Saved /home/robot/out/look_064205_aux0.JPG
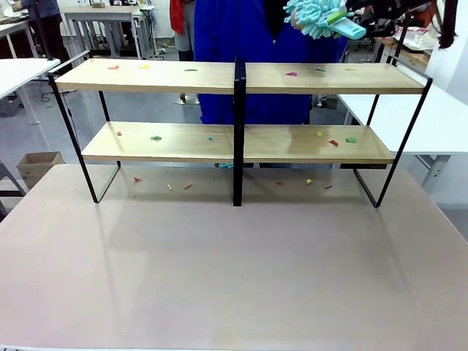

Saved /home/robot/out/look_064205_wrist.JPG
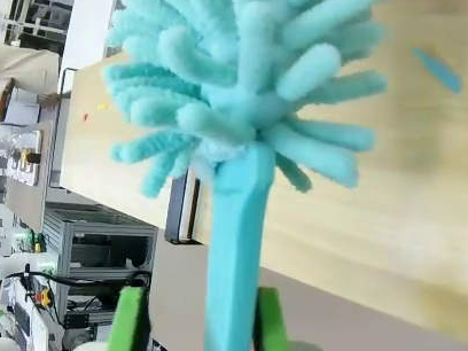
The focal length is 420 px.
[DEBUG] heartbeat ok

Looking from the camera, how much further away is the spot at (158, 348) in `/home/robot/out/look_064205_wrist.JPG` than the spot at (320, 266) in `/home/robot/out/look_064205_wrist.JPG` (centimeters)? 229.4
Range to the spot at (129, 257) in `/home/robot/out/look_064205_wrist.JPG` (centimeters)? 253.4
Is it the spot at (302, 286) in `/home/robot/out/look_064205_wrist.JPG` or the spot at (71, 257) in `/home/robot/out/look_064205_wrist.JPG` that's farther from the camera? spot at (71, 257) in `/home/robot/out/look_064205_wrist.JPG`
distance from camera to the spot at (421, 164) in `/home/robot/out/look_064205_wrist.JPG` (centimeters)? 20.3
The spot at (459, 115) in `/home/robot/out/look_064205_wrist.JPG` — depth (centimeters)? 18.8
